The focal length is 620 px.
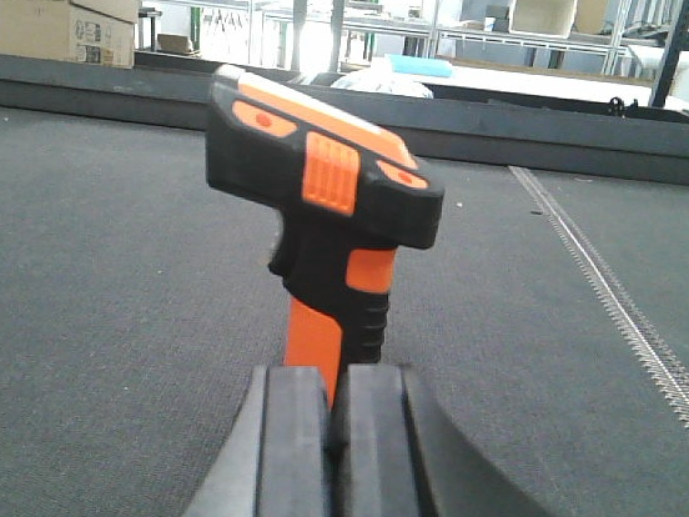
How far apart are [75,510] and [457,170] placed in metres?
0.69

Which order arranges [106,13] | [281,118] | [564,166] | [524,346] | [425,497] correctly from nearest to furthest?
[425,497]
[281,118]
[524,346]
[564,166]
[106,13]

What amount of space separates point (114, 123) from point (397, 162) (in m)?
0.77

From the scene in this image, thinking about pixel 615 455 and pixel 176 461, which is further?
pixel 615 455

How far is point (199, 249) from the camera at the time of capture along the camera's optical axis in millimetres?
539

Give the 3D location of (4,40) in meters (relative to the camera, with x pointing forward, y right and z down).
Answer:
(0.913, -0.508, -0.326)

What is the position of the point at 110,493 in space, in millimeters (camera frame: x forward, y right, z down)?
(284, -107, 107)

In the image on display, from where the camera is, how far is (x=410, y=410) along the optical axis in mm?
100

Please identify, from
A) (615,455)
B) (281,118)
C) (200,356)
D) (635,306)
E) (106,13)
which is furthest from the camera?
(106,13)

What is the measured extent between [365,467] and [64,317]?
14.85 inches

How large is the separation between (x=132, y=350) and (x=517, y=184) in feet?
1.92

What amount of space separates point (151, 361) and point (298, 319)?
0.15 meters

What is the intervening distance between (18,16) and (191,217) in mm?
545

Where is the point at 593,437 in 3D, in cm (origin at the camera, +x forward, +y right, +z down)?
(36.2, 14.2, 10.2)

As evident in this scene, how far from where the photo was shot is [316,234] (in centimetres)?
24.6

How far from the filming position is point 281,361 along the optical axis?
39.7 centimetres

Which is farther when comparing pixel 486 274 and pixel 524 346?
pixel 486 274

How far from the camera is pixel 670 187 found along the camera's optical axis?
2.921 feet

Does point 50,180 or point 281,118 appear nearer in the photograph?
point 281,118

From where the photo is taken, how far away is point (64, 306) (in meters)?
0.43

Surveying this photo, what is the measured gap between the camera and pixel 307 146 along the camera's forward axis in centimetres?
22.6

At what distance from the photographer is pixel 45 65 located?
894mm

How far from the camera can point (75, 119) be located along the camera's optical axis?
903mm
